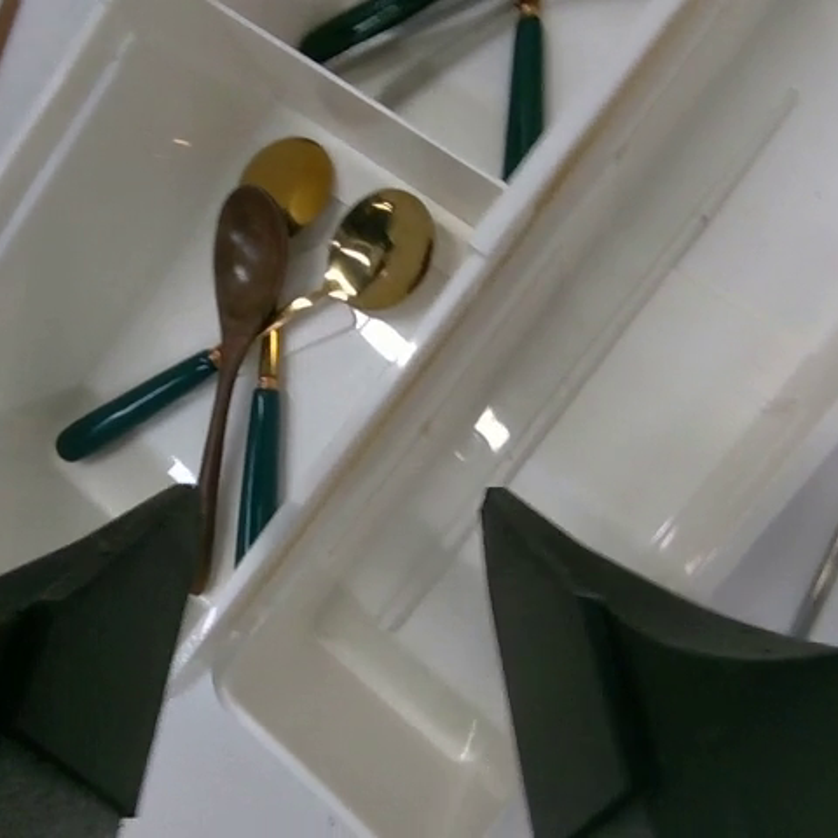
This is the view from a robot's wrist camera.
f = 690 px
For the fingertips to be even with the tray at (0, 315), the arm must advance 4 inches.
The remaining forward travel before the fingers are even with the brown spoon at (248, 262) is 5 inches.
Lining my fingers up with the tray at (0, 315) takes a sideways move of 5 inches to the left.
